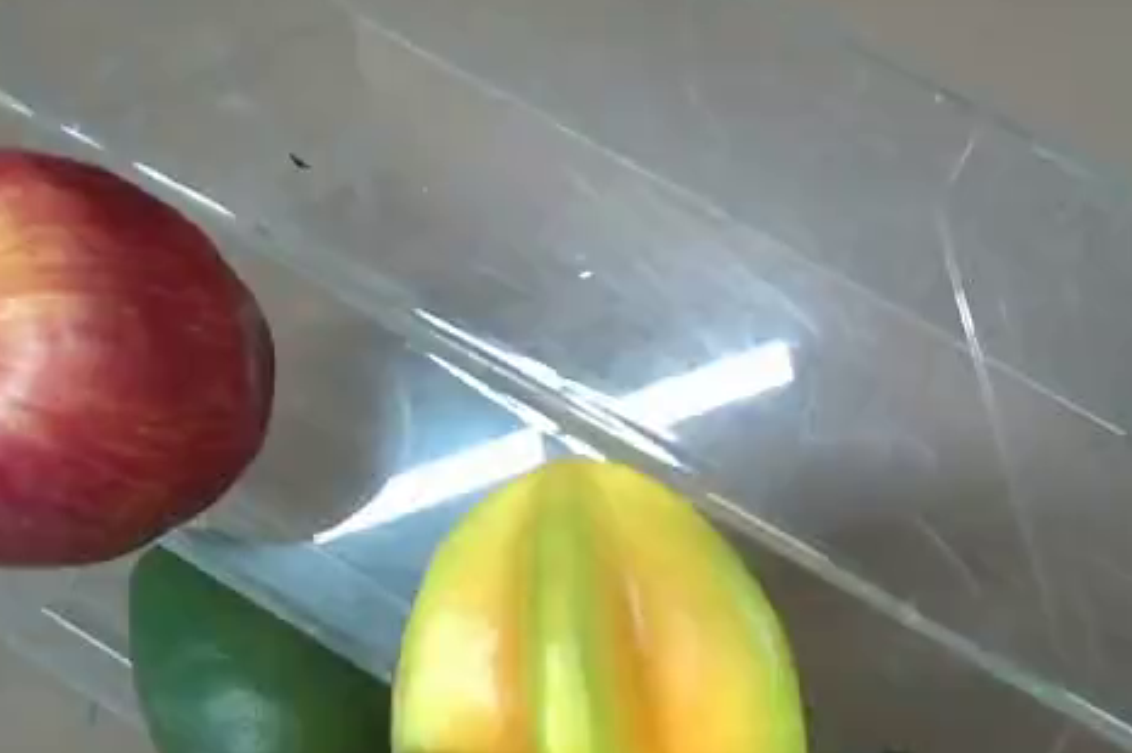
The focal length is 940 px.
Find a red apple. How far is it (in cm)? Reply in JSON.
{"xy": [74, 360], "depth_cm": 15.5}
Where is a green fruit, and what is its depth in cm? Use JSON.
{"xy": [253, 700], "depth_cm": 23.2}
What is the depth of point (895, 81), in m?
0.295
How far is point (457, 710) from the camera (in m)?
0.154
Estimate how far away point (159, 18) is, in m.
0.318
